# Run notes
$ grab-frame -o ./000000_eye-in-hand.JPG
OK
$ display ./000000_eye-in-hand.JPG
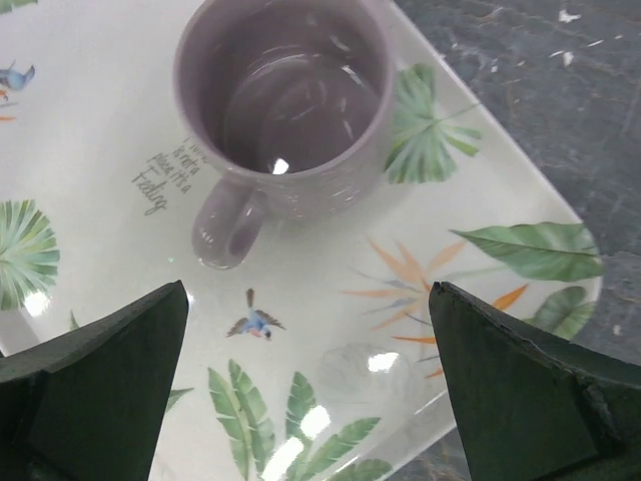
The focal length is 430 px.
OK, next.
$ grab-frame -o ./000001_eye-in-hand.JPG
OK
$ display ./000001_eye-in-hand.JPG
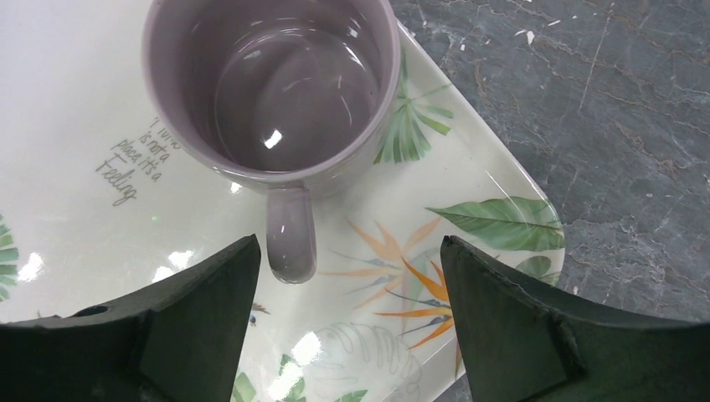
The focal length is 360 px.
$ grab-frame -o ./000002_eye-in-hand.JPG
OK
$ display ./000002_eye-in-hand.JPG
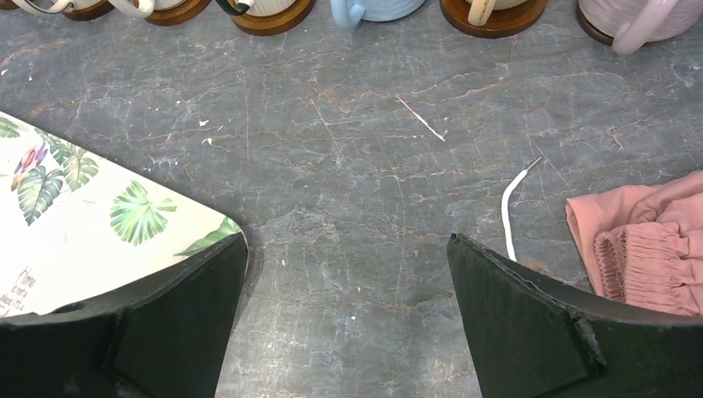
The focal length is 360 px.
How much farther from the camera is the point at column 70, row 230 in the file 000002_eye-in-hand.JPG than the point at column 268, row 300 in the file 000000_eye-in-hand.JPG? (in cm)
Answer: 11.0 cm
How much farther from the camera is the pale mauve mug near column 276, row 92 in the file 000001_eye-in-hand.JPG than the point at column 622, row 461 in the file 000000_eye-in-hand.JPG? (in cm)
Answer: 13.0 cm
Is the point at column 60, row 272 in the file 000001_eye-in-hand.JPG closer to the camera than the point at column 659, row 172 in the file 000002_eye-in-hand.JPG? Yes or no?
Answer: yes
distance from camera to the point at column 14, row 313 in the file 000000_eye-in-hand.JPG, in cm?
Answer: 26.5 cm
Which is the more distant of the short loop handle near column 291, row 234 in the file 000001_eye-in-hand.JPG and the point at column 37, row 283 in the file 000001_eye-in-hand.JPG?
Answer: the point at column 37, row 283 in the file 000001_eye-in-hand.JPG
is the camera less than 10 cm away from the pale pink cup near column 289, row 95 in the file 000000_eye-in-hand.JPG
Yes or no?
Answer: no
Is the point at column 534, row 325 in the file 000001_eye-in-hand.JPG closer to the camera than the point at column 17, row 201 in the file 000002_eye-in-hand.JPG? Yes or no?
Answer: yes
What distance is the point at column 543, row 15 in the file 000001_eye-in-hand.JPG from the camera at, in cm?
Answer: 22.0 cm
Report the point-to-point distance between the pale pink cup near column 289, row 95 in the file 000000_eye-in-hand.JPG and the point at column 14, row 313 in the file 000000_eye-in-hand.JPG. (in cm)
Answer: 21.7 cm
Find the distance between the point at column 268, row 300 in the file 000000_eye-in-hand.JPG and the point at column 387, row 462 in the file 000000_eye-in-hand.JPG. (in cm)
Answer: 11.5 cm
